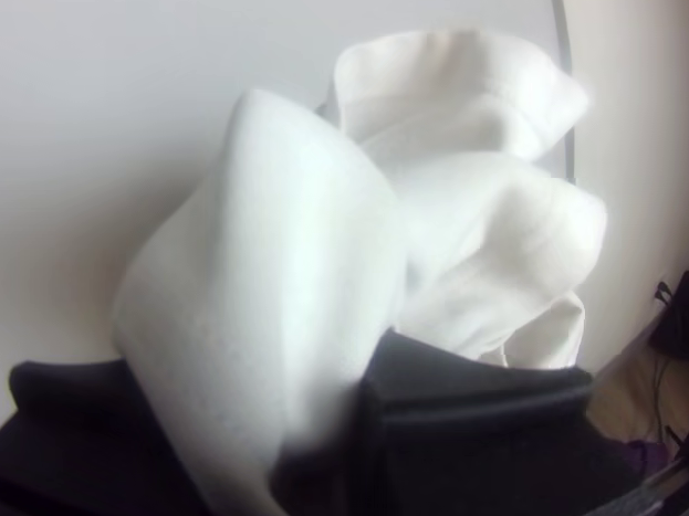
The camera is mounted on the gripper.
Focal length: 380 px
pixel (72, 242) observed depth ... 0.296 metres.
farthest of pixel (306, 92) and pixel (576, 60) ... Pixel (576, 60).
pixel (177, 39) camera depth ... 0.244 metres.
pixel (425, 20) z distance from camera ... 0.302 metres.
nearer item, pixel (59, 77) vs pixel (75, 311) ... Pixel (59, 77).
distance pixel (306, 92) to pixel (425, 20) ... 0.137 metres.
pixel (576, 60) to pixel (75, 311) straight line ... 0.674 metres.
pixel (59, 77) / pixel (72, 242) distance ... 0.158 metres.
